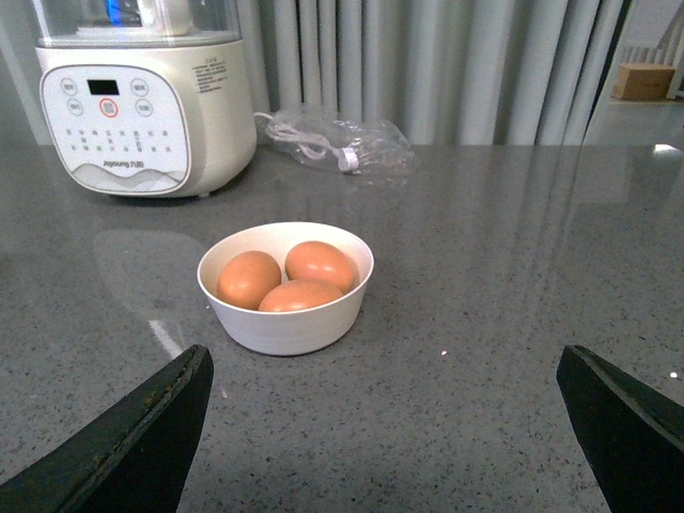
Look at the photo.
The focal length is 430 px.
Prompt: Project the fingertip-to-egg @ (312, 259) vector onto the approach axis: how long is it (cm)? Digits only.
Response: 18.6

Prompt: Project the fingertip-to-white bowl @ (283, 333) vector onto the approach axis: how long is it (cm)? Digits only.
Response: 12.1

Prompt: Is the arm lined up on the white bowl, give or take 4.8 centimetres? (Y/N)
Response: N

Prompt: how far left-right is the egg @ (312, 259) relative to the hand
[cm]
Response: 3.0 left

